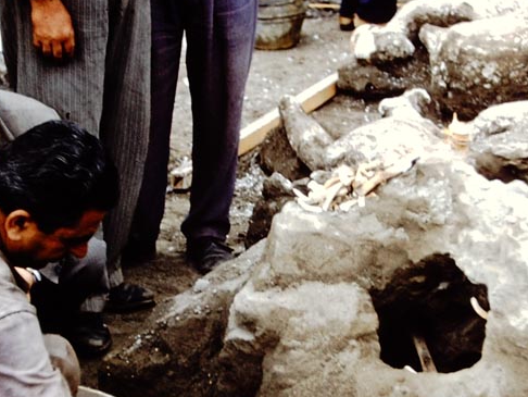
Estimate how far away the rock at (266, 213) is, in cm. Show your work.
Edge pixels: (291, 181), (244, 244)
Actual size ~ 28.6 cm
Apparent size = sqrt((291 - 244)**2 + (244 - 181)**2) = 79 px
Focal length ~ 950 px
Distance from the camera = focal length * actual size / apparent size = 950 * 28.6 / 79 = 343.9 cm
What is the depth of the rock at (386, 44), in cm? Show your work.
Edge pixels: (351, 47), (415, 47)
Actual size ~ 34.3 cm
Apparent size = 415 - 351 = 64 px
Distance from the camera = focal length * actual size / apparent size = 950 * 34.3 / 64 = 509.1 cm
